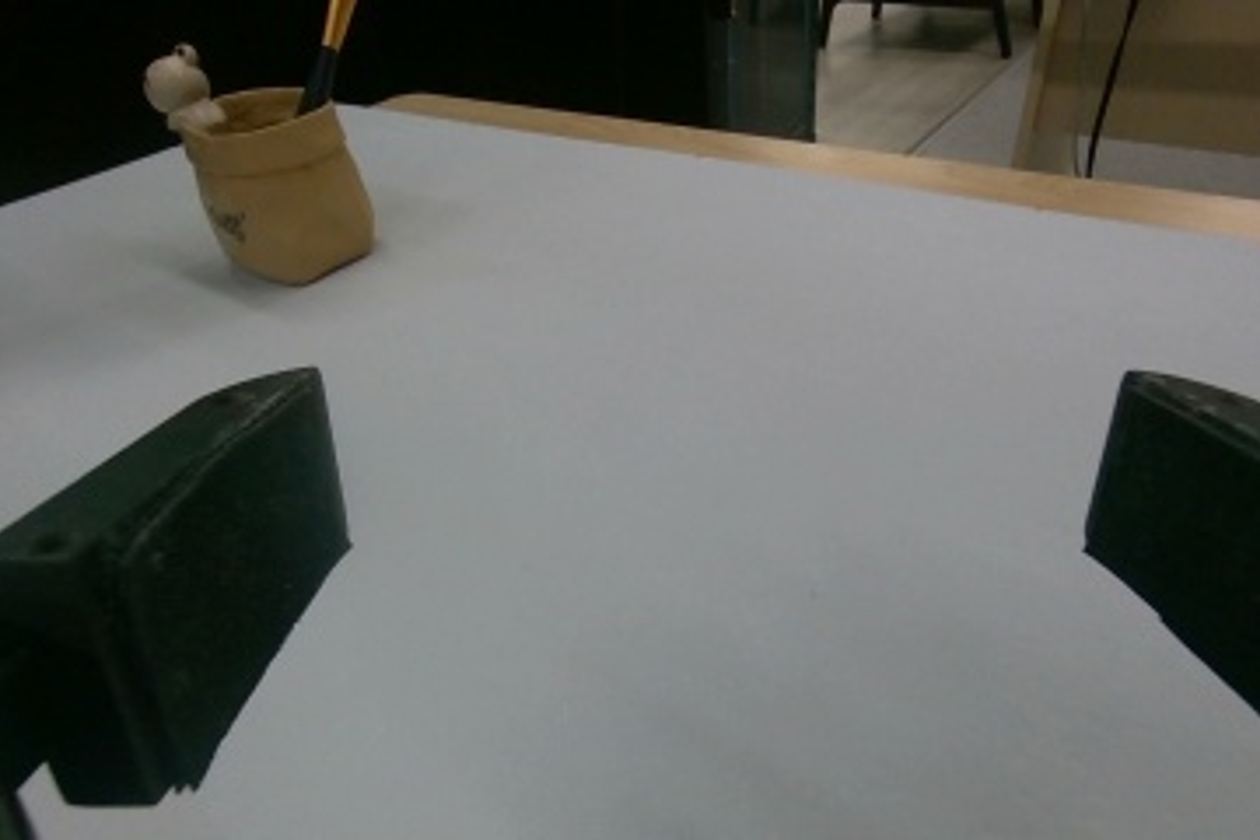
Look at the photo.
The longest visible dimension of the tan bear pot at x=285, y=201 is 4 inches.
